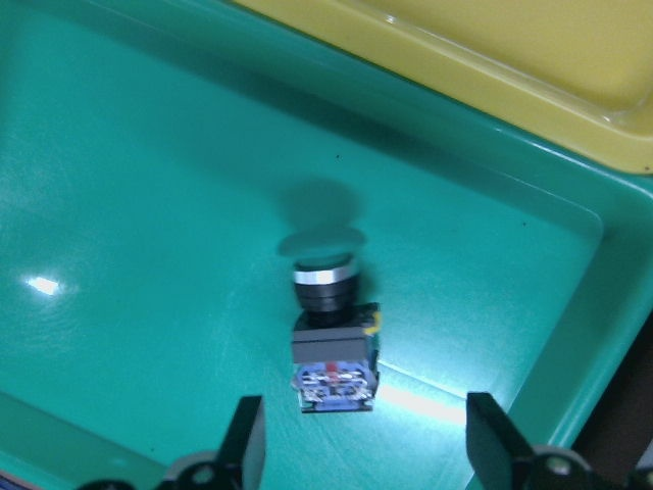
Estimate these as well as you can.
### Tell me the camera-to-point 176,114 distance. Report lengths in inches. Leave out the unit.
9.2

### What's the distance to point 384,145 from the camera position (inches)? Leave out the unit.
8.8

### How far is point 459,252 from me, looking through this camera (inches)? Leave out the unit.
9.1

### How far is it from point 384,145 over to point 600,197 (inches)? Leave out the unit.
3.8

